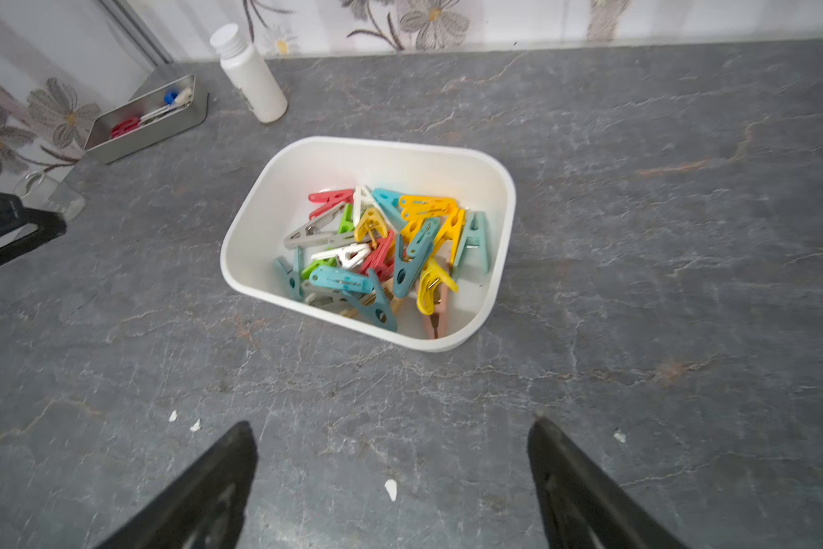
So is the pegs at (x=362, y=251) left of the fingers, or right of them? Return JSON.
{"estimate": "left"}
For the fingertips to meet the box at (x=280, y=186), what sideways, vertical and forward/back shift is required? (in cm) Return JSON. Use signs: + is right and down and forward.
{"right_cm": -11.3, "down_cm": -0.7, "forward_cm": 26.8}
